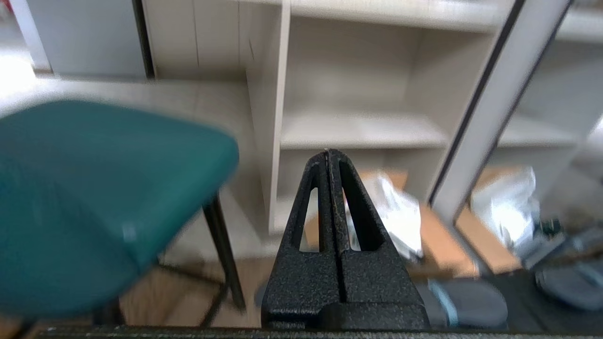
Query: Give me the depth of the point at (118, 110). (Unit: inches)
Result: 22.8in
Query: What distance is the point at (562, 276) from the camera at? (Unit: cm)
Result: 78.8cm
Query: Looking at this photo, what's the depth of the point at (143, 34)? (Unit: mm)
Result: 2173mm
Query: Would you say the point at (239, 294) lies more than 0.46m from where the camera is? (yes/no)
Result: yes
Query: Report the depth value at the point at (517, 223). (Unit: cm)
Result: 100.9cm
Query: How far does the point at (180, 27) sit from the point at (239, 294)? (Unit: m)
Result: 2.119m
